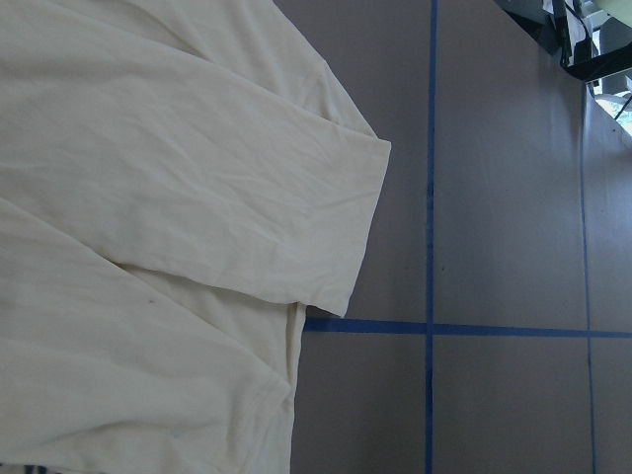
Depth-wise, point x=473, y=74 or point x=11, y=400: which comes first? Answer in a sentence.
It's point x=11, y=400.
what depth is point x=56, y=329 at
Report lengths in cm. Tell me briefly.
Approximately 21.5 cm.
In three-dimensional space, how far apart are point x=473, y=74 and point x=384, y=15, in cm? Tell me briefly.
Looks like 15.2 cm.
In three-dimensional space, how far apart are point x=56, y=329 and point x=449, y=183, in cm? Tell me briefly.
Somewhere around 36.7 cm.
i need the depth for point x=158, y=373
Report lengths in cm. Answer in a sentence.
That's 24.6 cm.
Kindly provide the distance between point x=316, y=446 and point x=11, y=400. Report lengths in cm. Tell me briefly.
Roughly 19.1 cm in a straight line.
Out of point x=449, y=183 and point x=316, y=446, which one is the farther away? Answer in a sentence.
Point x=449, y=183 is further.
